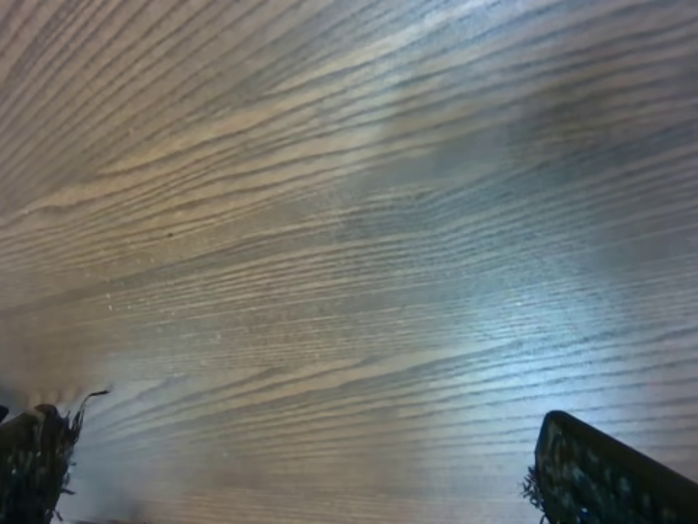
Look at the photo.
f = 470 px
Compute the depth of the surface at <511, 31> in camera coordinates. (Unit: centimetres)
Answer:
19.3
Which one is more in the foreground, the surface at <105, 405> or the surface at <345, 489>?
Answer:
surface at <345, 489>
Does the camera see the surface at <627, 313> at a greater distance than the surface at <13, 44>?
Answer:
nope
what depth is the surface at <383, 259> at
(Unit: centimetres)
Answer:
25.8
What's the camera depth reading for the surface at <204, 146>? (Unit: centimetres)
Answer:
26.1
What distance separates the surface at <13, 44> from the surface at <345, 489>? (Unit: centimetres)
Answer:
37.7
